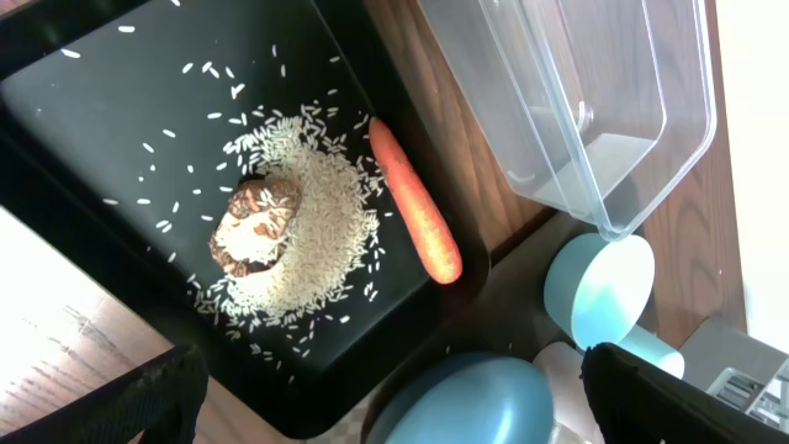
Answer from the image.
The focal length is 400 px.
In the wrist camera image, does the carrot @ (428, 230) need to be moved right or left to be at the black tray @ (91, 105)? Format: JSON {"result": "left"}
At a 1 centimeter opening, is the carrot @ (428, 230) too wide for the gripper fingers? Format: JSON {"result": true}
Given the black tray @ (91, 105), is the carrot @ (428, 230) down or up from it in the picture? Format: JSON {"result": "down"}
